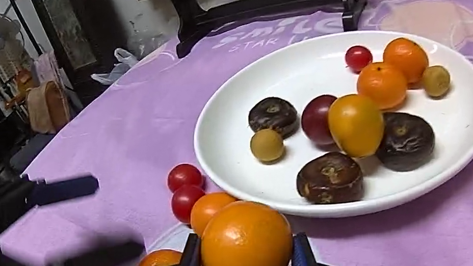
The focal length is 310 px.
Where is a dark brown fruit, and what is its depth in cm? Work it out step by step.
Location: (329, 178)
Edge pixels: (296, 180), (362, 175)
Size in the image = √((362 − 296)² + (180 − 175)²) = 66 px
True size ≈ 4.0 cm
Depth = focal length × true size / size in the image = 310 × 4.0 / 66 = 18.8 cm
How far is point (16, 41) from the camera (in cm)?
167.8
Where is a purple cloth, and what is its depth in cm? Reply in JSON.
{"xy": [447, 249], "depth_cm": 14.6}
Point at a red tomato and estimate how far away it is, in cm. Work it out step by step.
Location: (184, 199)
Edge pixels: (176, 218), (193, 185)
Size in the image = √((193 − 176)² + (218 − 185)²) = 37 px
True size ≈ 2.8 cm
Depth = focal length × true size / size in the image = 310 × 2.8 / 37 = 23.5 cm
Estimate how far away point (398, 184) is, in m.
0.188
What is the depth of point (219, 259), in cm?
10.9
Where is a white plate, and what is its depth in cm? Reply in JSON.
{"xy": [303, 70], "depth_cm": 33.5}
